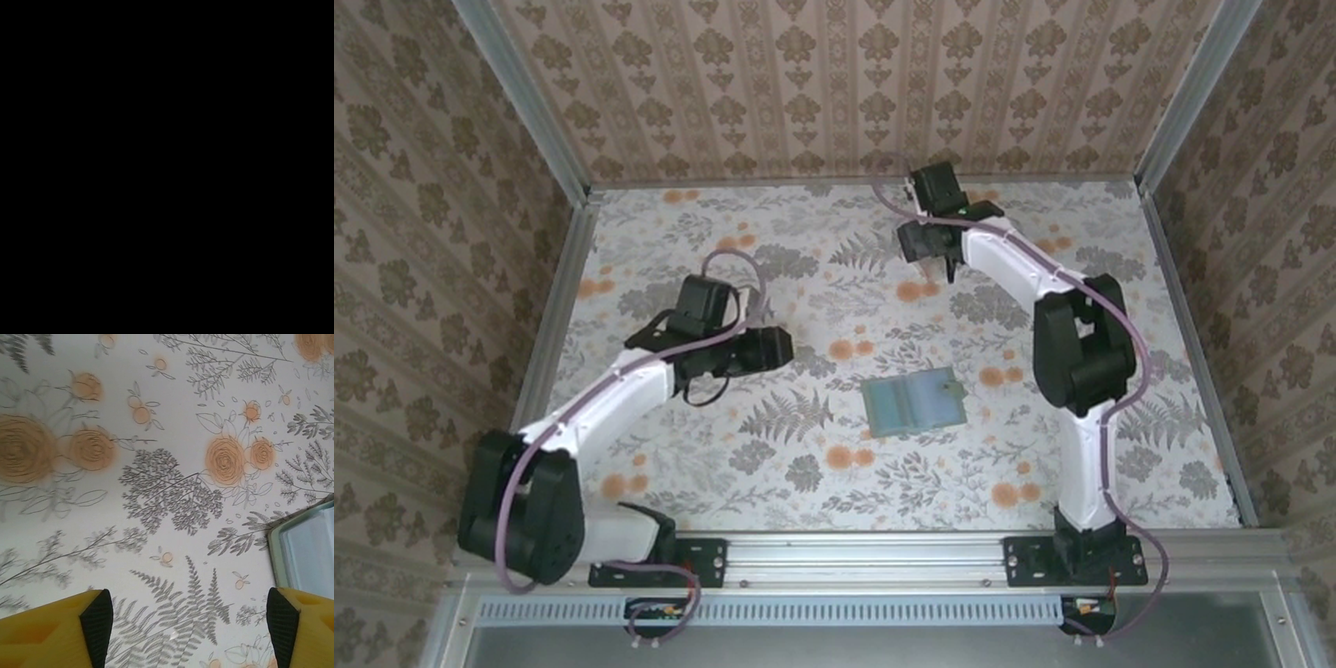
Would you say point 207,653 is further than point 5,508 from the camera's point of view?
Yes

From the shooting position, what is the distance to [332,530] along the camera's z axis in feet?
0.852

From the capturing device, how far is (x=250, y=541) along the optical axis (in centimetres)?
23.2

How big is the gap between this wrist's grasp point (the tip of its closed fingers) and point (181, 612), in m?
0.119

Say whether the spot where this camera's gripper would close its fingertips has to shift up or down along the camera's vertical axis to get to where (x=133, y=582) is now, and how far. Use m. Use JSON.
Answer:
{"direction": "down", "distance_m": 0.021}

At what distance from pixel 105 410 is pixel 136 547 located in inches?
3.68

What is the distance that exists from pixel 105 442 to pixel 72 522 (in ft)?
0.181

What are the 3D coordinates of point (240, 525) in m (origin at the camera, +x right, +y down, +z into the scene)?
(0.063, 0.021, 0.227)

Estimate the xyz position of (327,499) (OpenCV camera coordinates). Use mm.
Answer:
(172, -2, 279)

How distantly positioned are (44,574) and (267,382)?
239 mm

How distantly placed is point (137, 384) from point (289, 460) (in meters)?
0.158

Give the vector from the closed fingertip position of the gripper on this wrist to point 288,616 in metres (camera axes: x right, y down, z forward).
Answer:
(0.026, -0.002, -0.020)

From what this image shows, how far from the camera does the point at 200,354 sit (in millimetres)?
213

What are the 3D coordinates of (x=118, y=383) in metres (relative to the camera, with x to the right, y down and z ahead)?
(-0.032, -0.079, 0.184)

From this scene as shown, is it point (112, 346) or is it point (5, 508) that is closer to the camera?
point (5, 508)

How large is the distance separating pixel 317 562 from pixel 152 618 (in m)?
0.166

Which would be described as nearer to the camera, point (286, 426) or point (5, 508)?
point (5, 508)

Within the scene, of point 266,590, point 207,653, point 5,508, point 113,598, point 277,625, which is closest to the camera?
point 277,625

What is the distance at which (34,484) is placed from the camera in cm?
16.2

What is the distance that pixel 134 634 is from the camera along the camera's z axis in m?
0.186

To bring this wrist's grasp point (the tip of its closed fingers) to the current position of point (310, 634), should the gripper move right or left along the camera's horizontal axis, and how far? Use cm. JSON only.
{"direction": "right", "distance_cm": 2.6}

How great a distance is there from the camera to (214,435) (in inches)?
8.54

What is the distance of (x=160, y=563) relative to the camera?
195mm

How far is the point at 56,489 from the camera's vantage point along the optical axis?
0.167m

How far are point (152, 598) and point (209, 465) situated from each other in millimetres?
109

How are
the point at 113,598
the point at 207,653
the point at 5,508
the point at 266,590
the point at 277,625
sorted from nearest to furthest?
the point at 277,625 → the point at 5,508 → the point at 113,598 → the point at 207,653 → the point at 266,590

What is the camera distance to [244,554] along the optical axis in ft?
0.749
